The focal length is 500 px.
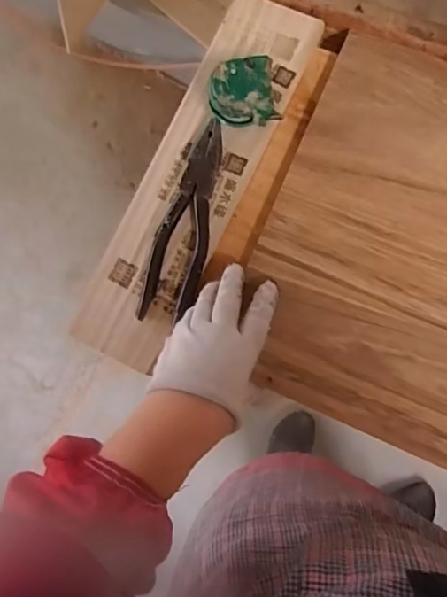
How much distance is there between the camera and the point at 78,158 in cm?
125.6

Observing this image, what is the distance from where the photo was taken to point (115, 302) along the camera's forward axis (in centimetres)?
46.3

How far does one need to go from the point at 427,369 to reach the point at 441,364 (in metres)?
0.013

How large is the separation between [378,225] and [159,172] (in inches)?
8.12

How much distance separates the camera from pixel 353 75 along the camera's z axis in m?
0.452

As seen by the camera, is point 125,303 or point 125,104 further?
point 125,104

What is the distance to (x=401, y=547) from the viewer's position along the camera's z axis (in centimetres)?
39.4

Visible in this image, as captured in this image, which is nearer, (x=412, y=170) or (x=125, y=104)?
(x=412, y=170)

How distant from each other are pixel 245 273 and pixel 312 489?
282 millimetres

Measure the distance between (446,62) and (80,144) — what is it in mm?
1004

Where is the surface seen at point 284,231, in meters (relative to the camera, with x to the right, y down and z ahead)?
(0.055, -0.061, 0.449)

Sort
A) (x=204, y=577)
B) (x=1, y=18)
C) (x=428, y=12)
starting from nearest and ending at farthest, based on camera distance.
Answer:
(x=204, y=577) → (x=428, y=12) → (x=1, y=18)

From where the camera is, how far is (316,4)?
1.493 ft

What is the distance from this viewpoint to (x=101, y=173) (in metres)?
1.287

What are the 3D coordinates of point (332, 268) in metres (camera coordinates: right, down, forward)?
(0.098, -0.027, 0.446)

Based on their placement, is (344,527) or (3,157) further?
(3,157)

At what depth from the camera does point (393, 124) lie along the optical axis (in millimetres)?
447

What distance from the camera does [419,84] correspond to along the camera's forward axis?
1.474 ft

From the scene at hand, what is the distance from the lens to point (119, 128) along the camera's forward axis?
1299mm

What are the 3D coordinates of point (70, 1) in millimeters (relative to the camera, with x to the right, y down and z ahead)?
(-319, -618, 1022)

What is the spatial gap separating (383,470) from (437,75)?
3.231 ft

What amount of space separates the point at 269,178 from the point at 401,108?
0.134m

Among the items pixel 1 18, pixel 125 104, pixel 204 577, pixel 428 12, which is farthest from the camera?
pixel 125 104
